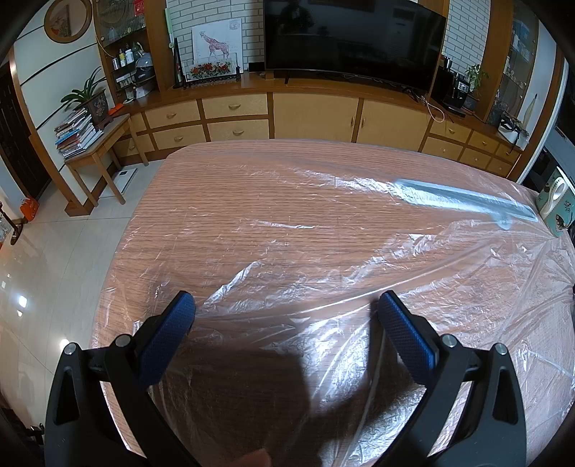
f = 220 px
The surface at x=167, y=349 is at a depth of 0.075 m.
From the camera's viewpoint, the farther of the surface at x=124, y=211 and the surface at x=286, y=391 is the surface at x=124, y=211.
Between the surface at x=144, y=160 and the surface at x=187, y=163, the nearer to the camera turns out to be the surface at x=187, y=163.
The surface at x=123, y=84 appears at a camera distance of 1.168 m.
